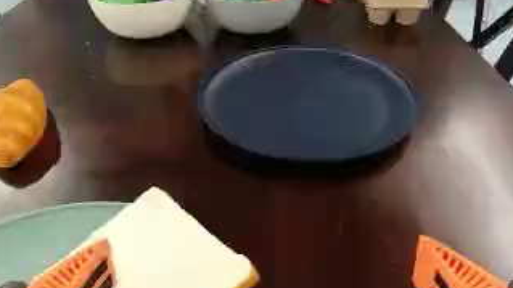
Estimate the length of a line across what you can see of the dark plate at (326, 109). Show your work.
Actual size ≈ 24.1 cm
Edges: (198, 105), (417, 113)
Apparent size = sqrt((417 - 198)^2 + (113 - 105)^2) = 219 px
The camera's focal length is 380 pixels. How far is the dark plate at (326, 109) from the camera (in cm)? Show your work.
Distance from the camera = focal length * actual size / apparent size = 380 * 24.1 / 219 = 41.8 cm
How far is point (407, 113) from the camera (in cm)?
41.9
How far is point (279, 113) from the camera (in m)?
0.431
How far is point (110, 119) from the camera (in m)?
0.439
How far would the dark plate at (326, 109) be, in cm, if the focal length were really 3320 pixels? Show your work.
Distance from the camera = focal length * actual size / apparent size = 3320 * 24.1 / 219 = 365.4 cm
